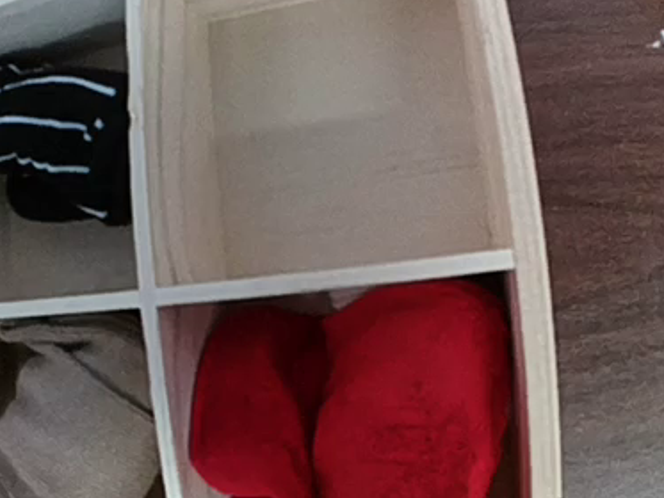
**Need depth of pixel (447, 333) from the camera. Report lengths in cm. Just the number.**
12.7

**From where this photo was taken, how far away is pixel (283, 2)? Report lengths in cm. Just the number.**
17.7

**What distance separates pixel (445, 112) from the camera? Report lengths in cm. Just the number.**
16.9

**What distance separates pixel (36, 63) from the camera? Report lengths in cm. Just the number.**
18.4

**Compare the depth of pixel (404, 374) and pixel (648, 319); which is closer to the camera?**
pixel (404, 374)

